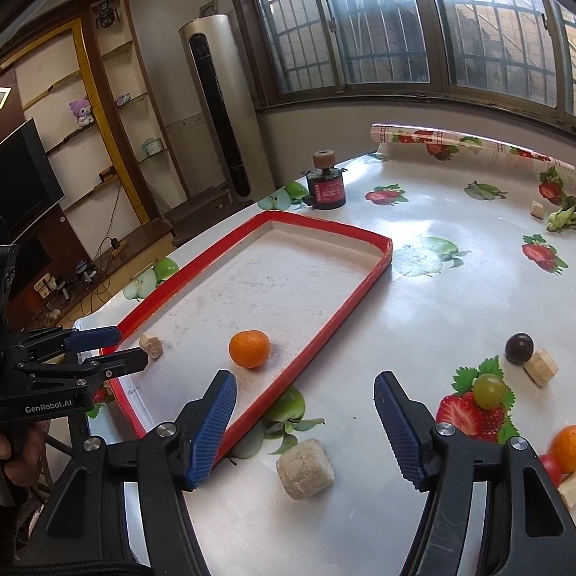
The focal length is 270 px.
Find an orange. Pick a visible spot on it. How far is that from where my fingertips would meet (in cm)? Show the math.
Where the fingertips would meet: at (305, 380), depth ~ 12.9 cm
Orange: at (249, 348), depth ~ 21.2 cm
Ahead = object depth - fingertip depth = 21.2 - 12.9 = 8.3 cm
Right of the fingertips ~ -4.4 cm
Down from the fingertips ~ -0.2 cm
Straight-line distance = sqrt(ahead**2 + right**2 + down**2) = sqrt(8.3**2 + (-4.4)**2 + (-0.2)**2) = 9.4 cm
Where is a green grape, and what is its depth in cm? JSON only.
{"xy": [489, 390], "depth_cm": 15.2}
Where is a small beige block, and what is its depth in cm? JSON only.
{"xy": [151, 344], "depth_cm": 24.9}
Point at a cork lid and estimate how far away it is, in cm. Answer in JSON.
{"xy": [324, 158], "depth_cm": 36.0}
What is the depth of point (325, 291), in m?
0.280
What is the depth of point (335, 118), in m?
1.385
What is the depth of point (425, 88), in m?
0.971
